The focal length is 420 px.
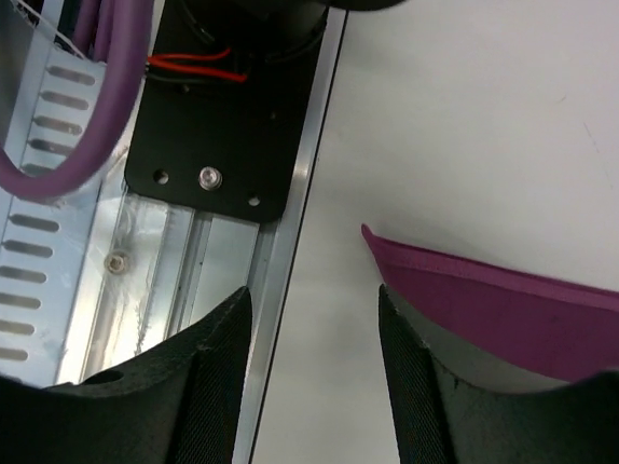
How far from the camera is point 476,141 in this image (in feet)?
0.738

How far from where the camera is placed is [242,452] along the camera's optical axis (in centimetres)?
19.5

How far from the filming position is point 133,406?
5.3 cm

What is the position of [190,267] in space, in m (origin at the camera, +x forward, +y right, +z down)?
(0.191, -0.053, 0.016)

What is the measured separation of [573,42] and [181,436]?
0.283 metres

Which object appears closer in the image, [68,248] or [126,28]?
[126,28]

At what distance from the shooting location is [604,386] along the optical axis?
0.035 m

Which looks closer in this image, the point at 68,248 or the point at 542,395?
the point at 542,395

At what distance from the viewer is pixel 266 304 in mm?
198

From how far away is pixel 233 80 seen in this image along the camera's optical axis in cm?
18.9

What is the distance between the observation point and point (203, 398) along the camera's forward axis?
3.26 inches

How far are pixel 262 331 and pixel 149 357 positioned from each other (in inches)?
4.31

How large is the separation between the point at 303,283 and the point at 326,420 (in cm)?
6.8

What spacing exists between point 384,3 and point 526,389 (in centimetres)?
9.8

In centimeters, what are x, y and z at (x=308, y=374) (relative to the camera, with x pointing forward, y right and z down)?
(20.2, 0.0, 6.9)

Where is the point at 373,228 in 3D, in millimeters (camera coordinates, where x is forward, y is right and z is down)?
(211, 32, -2)

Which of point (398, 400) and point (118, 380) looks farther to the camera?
point (398, 400)

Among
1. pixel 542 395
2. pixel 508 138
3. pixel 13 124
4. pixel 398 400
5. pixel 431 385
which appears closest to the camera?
pixel 542 395

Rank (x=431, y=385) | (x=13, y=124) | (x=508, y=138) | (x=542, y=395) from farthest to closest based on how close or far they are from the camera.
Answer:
(x=508, y=138) > (x=13, y=124) > (x=431, y=385) > (x=542, y=395)

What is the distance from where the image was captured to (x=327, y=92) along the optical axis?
0.679 feet

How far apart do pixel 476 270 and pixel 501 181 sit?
5.2 cm

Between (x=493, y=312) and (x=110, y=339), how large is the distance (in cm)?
18.8

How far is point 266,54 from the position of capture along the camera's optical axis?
186mm
